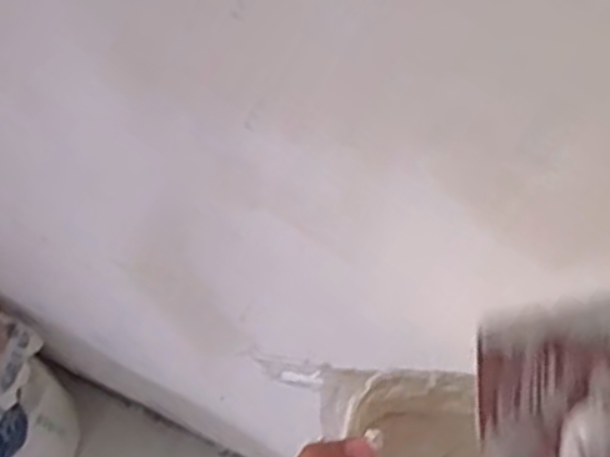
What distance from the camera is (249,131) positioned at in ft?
1.594

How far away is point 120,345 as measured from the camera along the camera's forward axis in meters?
1.136

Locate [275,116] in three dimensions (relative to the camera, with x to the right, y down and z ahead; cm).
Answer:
(-1.5, -5.5, 46.9)

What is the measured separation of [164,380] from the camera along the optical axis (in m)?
1.121

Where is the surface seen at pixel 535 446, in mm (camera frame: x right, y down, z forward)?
(59, 56, 222)

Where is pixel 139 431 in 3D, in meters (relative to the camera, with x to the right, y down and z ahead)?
(-0.273, 0.337, 1.448)

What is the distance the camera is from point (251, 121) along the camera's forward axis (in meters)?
0.481

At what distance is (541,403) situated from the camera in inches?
8.62

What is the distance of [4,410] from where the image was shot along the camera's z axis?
1160 mm

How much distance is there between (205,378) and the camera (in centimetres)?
109.0

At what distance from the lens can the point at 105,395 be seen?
1447mm

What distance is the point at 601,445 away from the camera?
8.37 inches
